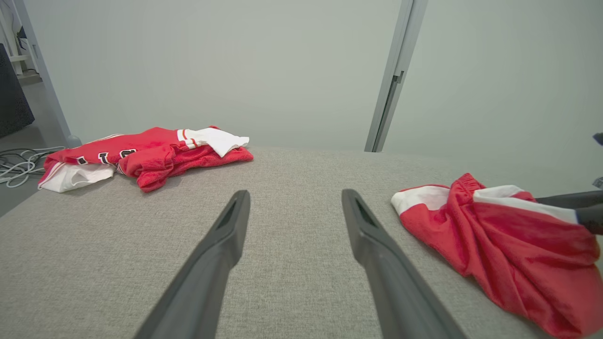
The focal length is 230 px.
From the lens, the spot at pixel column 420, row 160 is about 458 mm away.
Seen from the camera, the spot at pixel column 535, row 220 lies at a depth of 195 mm.
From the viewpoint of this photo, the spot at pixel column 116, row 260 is 209 mm away.
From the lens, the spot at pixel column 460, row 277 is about 220 mm away.
